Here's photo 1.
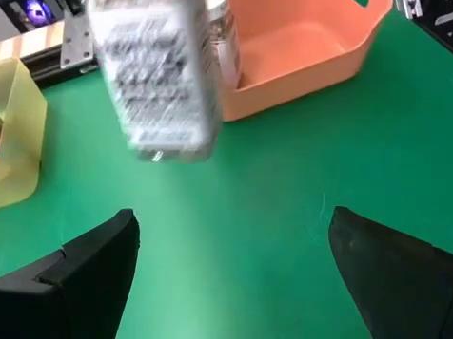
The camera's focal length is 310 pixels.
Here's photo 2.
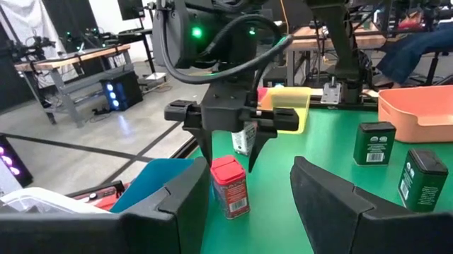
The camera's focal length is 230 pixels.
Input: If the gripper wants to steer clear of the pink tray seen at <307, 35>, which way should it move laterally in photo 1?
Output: left
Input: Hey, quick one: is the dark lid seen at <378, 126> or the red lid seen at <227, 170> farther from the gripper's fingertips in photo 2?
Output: the dark lid
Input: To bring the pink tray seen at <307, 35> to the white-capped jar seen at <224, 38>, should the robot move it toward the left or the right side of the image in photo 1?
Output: left
